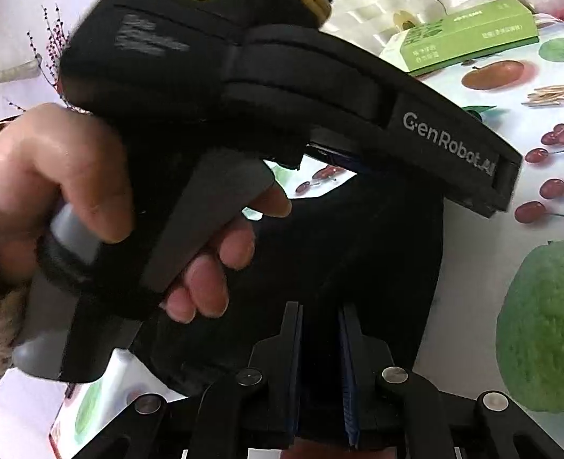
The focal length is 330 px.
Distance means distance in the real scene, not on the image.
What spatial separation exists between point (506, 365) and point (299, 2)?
15.5 centimetres

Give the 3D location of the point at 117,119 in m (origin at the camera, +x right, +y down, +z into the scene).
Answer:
(-0.035, -0.022, 0.059)

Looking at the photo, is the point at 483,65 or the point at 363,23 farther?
the point at 363,23

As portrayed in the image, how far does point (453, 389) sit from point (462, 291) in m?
0.054

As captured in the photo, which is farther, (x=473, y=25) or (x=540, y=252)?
(x=473, y=25)

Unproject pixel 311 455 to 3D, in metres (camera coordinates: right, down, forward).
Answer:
(0.012, 0.116, 0.139)

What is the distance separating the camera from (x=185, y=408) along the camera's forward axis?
76mm

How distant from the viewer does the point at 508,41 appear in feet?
0.969

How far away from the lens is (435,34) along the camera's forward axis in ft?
1.177

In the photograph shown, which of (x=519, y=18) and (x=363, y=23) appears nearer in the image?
(x=519, y=18)

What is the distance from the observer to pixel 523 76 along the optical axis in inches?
9.72

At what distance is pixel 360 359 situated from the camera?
0.287 feet

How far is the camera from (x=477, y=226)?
0.569 feet

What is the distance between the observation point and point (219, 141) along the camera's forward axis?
7.0cm

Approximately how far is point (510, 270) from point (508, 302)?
0.019 metres

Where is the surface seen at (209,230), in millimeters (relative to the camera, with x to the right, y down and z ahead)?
(-22, 0, 100)

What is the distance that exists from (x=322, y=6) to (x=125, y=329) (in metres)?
0.111

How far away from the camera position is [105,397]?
30.8cm

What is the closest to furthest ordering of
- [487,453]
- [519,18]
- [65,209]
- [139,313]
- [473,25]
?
[487,453], [65,209], [139,313], [519,18], [473,25]

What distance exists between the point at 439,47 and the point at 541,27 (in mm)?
179

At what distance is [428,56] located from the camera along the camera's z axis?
1.218 feet

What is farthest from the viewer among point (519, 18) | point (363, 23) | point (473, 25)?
point (363, 23)

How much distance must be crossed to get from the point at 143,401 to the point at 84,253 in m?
0.043
